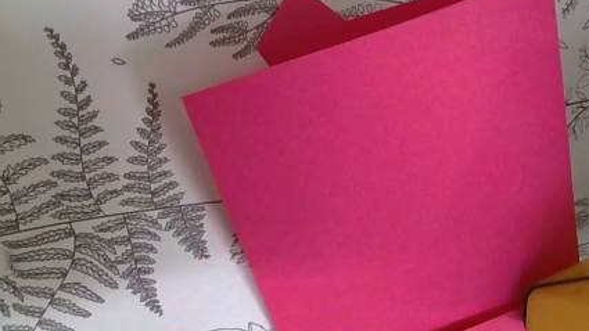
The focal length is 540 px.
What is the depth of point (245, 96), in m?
0.124
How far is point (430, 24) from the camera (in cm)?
12.5
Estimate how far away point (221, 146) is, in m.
0.127
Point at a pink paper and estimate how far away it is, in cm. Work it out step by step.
Location: (390, 165)
Edge pixels: (241, 240), (563, 108)
Size in the image = √((563 - 241)² + (240 - 108)²) = 348 px
Actual size ≈ 9.2 cm
Distance = focal length × actual size / size in the image = 540 × 9.2 / 348 = 14.3 cm
